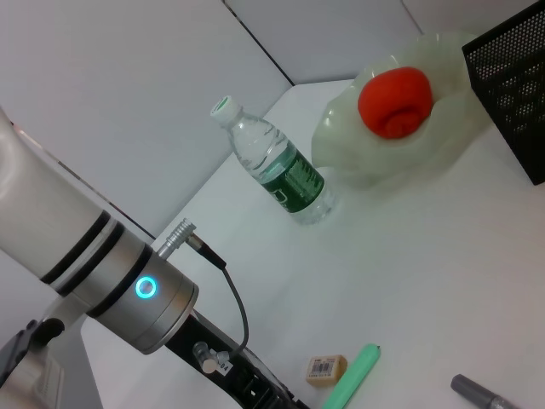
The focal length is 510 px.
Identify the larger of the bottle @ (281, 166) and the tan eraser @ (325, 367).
bottle
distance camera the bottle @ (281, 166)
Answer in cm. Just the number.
57.6
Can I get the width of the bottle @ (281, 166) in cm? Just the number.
5.9
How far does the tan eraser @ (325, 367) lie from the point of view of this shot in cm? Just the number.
43.1
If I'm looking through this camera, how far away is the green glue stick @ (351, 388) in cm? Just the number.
40.6
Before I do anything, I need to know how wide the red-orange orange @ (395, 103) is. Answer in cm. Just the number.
8.3
